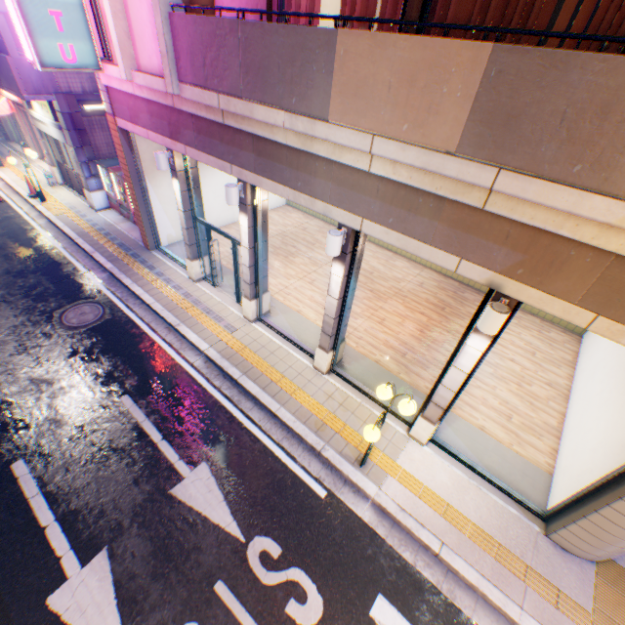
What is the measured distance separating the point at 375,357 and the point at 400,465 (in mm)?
3053

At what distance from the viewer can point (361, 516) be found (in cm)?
613

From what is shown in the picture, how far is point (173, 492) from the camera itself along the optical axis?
6137mm

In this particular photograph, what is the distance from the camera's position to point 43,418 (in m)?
7.00

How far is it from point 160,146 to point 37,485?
33.0 feet

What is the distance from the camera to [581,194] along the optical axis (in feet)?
10.9

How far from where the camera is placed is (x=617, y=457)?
5.13 meters

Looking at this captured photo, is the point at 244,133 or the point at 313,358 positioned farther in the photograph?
the point at 313,358

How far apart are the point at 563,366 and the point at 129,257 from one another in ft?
49.7

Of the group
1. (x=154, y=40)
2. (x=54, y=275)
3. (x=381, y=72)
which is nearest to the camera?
(x=381, y=72)

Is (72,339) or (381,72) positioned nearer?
(381,72)

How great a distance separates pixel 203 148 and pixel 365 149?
4541 mm

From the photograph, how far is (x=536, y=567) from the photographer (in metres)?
5.60

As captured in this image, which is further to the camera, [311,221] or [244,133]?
[311,221]

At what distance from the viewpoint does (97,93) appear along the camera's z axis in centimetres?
1230

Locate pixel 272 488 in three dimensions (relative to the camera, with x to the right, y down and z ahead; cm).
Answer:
(-80, 359, 636)

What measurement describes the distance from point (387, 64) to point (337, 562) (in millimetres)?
7749

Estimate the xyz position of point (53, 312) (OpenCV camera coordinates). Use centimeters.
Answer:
(-788, -1, 950)

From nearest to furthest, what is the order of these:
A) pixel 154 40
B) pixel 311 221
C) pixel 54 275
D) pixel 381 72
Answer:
pixel 381 72 → pixel 154 40 → pixel 54 275 → pixel 311 221

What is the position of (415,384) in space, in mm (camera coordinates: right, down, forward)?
(2797, 1949, 8484)

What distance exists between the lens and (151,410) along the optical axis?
739 cm

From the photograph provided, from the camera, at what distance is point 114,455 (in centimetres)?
655

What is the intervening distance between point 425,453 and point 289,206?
535 inches
